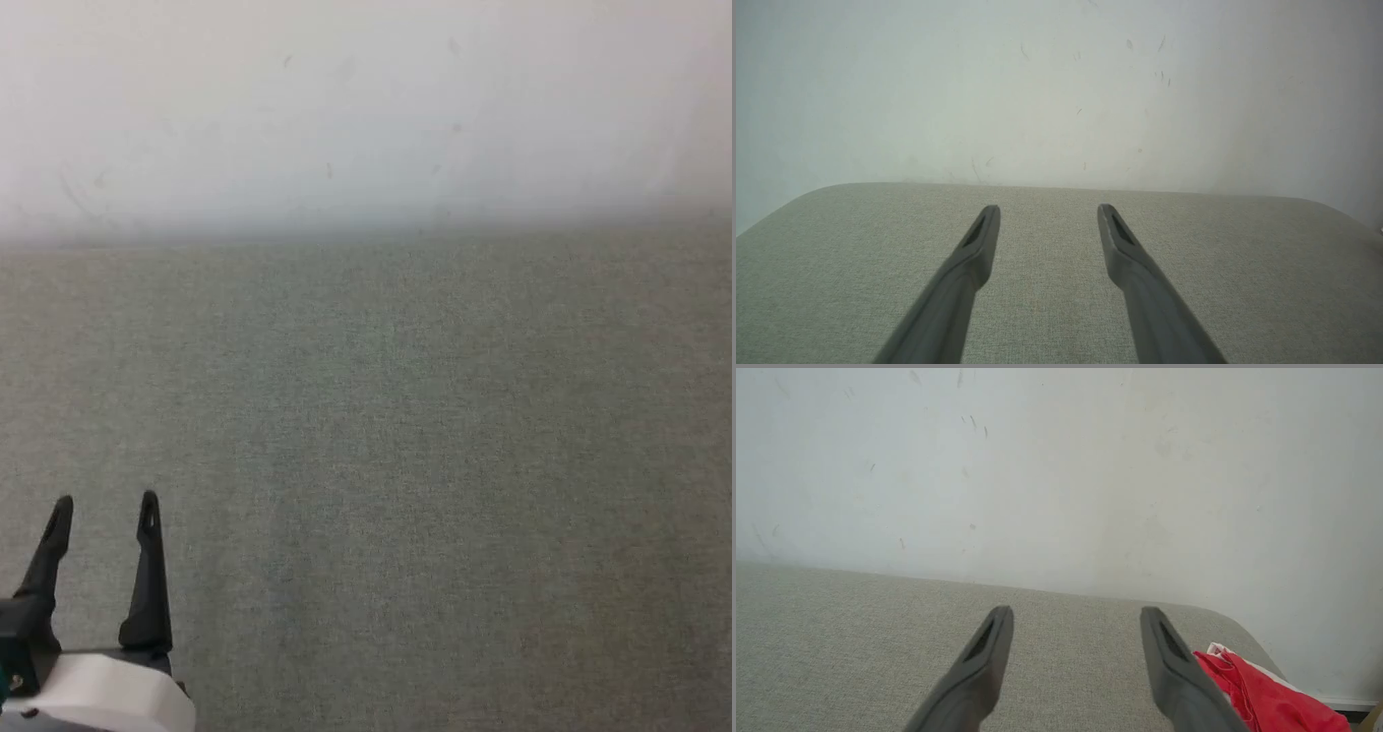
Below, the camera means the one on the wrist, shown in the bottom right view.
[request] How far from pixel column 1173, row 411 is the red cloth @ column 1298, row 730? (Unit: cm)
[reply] About 43.4 cm.
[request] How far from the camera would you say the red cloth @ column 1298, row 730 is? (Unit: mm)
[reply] Estimated at 235 mm.
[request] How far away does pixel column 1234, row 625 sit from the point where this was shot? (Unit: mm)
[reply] It's about 457 mm away.
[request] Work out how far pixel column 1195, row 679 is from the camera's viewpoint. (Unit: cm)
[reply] Depth: 7.5 cm.
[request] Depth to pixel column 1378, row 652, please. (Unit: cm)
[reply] 61.1 cm or so.
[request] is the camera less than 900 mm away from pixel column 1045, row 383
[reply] Yep
